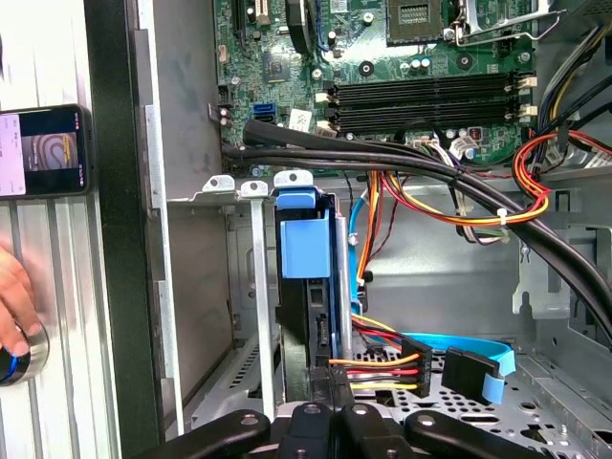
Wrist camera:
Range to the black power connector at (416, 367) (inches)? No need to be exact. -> Depth: 7 in.
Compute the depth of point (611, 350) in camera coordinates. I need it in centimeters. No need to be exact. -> That's 18 cm.
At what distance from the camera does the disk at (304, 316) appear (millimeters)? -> 175 mm or so.
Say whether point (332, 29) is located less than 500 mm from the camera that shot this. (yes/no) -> yes
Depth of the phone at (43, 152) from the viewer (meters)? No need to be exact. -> Estimated at 0.33 m.
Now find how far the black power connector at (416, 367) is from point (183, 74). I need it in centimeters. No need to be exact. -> Close to 23 cm.
